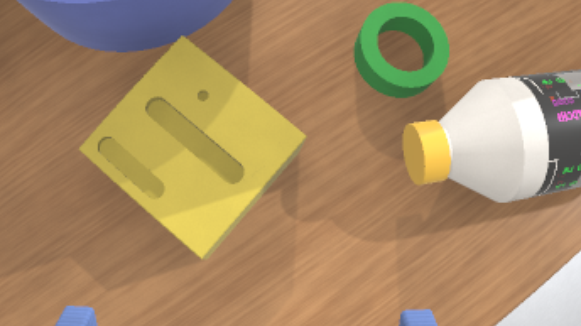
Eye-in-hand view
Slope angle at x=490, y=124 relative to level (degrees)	35
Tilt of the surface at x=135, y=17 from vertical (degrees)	4
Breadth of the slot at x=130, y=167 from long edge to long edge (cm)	1
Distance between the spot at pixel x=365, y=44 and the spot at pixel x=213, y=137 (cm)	10
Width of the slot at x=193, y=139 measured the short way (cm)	1
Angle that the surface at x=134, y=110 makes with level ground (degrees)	0
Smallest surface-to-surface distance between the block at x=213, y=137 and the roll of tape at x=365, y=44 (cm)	5
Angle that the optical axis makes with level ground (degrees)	79
